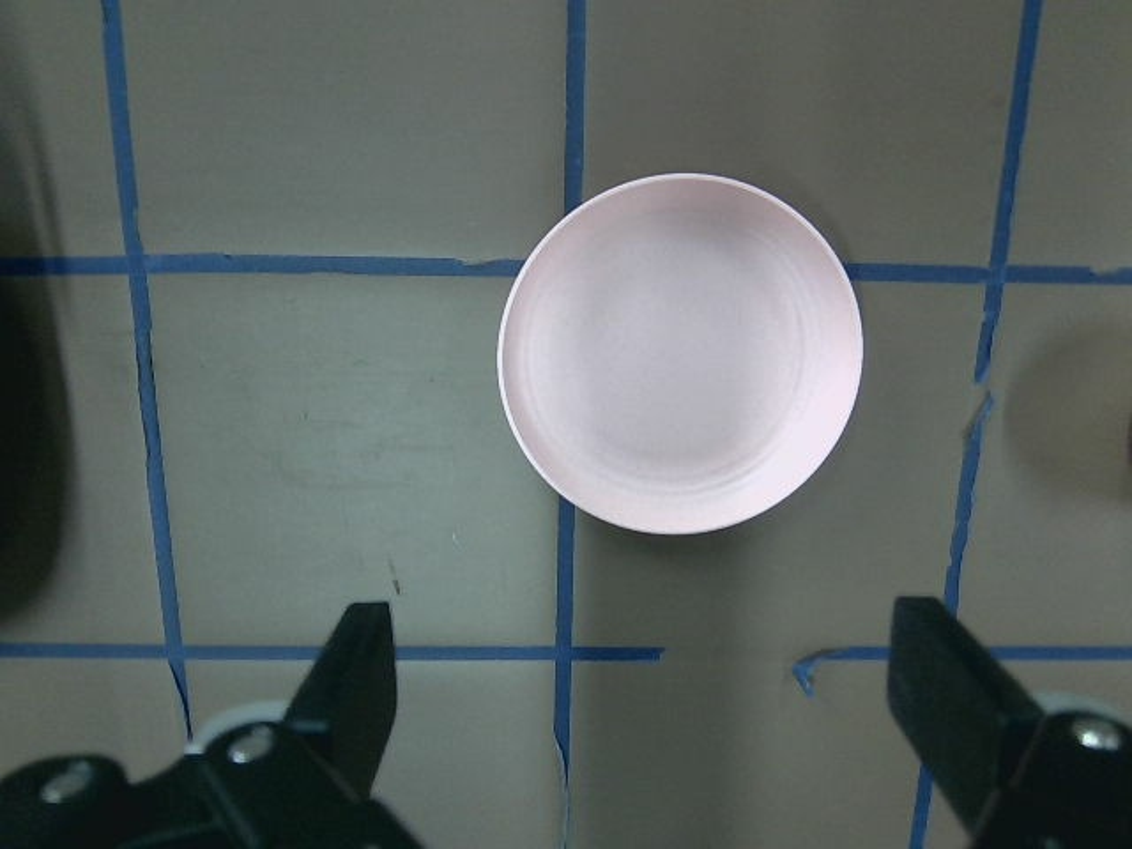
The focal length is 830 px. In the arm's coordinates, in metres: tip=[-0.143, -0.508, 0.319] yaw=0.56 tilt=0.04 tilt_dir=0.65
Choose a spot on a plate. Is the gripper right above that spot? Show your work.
Plate: pixel (678, 363)
Spot straight below the gripper: (590, 377)
Error right in the image ≈ 0.049 m
Error up in the image ≈ 0.007 m
Image right, in the arm's axes = (cos(yaw), sin(yaw)) = (cos(0.56), sin(0.56)) = (0.847, 0.531)
Image up, in the arm's axes = (-sin(yaw), cos(yaw)) = (-0.531, 0.847)
Move = error right × image right + error up × image up = 0.049 × (0.847, 0.531) + 0.007 × (-0.531, 0.847) = (0.038, 0.032) m
New position = tip + move = (-0.143, -0.508) + (0.038, 0.032) = (-0.105, -0.476) m
Length of the move = √(0.038² + 0.032²) = 0.050 m
Lined up (within 0.02 m)? 0.050 ≥ 0.02, so no
